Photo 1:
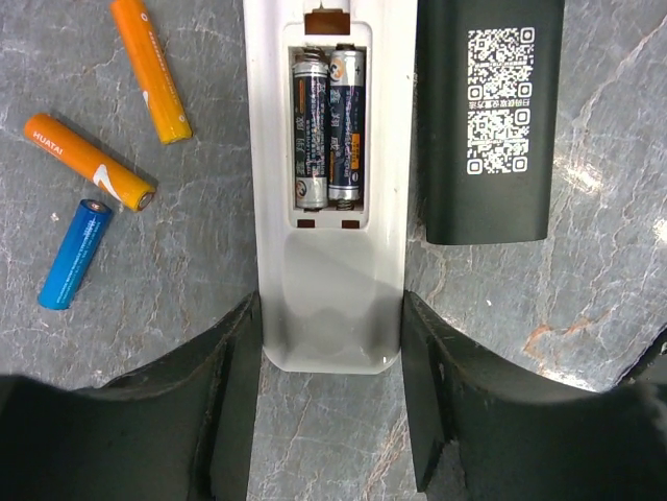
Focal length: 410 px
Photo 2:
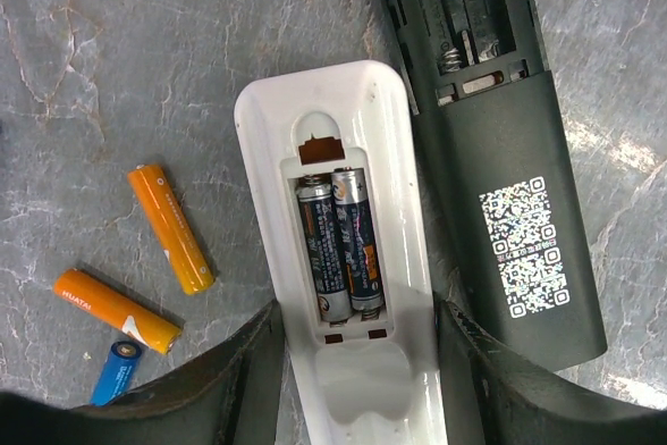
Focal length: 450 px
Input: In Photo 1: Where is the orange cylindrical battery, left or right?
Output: left
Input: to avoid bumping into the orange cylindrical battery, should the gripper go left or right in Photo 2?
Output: right
